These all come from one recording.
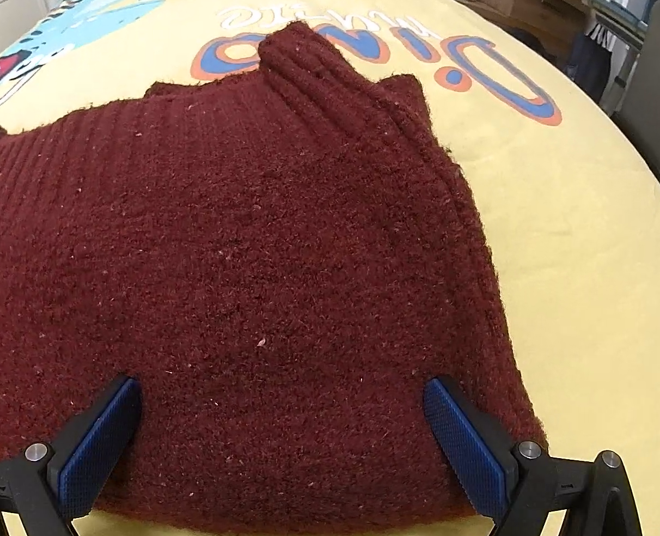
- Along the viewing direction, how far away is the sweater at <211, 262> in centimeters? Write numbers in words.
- eleven centimetres
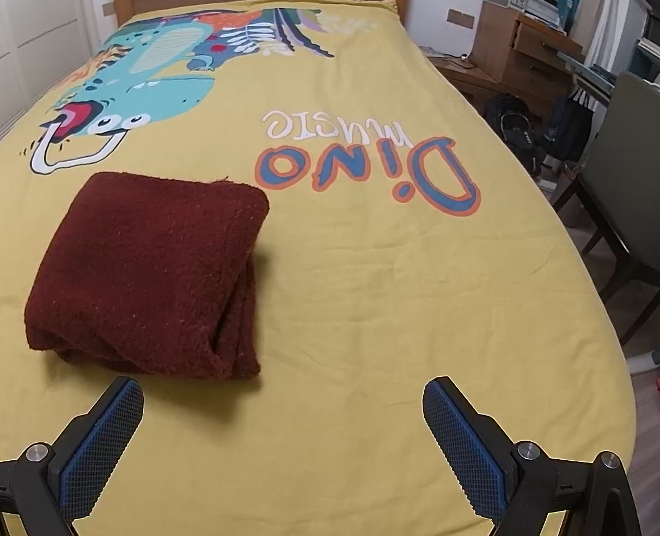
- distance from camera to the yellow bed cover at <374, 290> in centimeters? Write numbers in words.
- thirty-seven centimetres
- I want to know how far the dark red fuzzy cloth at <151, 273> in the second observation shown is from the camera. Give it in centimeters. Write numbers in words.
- twenty-seven centimetres
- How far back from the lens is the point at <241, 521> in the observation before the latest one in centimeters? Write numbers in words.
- eight centimetres
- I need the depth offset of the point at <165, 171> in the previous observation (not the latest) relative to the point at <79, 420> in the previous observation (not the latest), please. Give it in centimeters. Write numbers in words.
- five centimetres
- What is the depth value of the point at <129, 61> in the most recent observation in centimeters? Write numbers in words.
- eighty-seven centimetres
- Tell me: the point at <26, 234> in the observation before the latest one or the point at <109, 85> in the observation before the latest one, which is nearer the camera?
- the point at <26, 234> in the observation before the latest one
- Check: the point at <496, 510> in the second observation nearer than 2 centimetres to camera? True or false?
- false
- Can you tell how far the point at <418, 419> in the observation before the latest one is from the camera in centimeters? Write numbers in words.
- ten centimetres
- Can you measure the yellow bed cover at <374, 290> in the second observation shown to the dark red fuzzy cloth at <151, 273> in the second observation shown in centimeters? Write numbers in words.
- twenty-three centimetres
